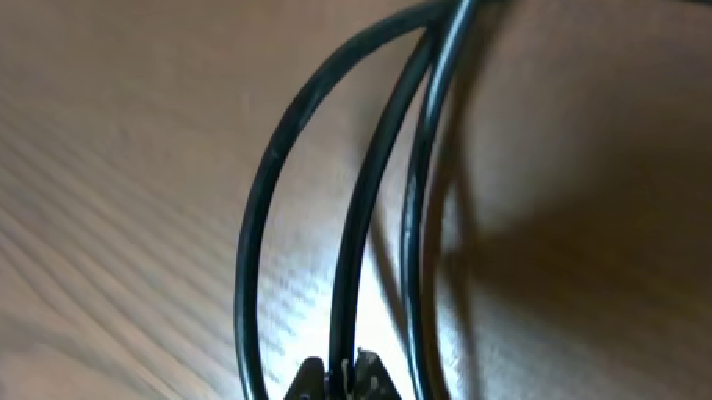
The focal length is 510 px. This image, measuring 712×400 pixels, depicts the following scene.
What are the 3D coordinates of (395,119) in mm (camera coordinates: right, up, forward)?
(9, 18, 115)

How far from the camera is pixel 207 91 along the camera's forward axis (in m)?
0.14

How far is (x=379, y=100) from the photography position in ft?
0.42

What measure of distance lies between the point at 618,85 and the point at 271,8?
8.6cm

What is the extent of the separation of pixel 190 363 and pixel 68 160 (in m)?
0.08

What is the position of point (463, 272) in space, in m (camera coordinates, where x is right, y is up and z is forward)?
(0.026, -0.018, 0.123)

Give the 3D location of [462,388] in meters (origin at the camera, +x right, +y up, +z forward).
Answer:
(0.026, -0.047, 0.125)

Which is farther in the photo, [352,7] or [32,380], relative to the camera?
[32,380]

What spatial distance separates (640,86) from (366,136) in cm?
6.0

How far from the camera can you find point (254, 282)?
129 millimetres

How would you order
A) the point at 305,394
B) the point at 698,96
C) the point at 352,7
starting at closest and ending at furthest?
the point at 305,394 → the point at 698,96 → the point at 352,7

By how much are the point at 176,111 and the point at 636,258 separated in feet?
0.41

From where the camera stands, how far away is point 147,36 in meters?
0.15

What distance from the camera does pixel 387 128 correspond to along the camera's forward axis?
11.5 cm

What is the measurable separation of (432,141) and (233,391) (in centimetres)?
9.4

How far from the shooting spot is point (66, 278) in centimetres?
16.8

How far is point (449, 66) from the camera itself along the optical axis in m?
0.11

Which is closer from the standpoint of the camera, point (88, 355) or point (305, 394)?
point (305, 394)

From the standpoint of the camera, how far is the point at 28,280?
0.17 metres

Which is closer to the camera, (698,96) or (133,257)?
(698,96)

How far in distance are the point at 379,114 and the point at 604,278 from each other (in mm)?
64

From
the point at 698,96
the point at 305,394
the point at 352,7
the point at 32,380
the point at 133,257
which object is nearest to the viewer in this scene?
the point at 305,394

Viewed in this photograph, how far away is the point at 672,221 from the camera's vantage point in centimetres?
10.8
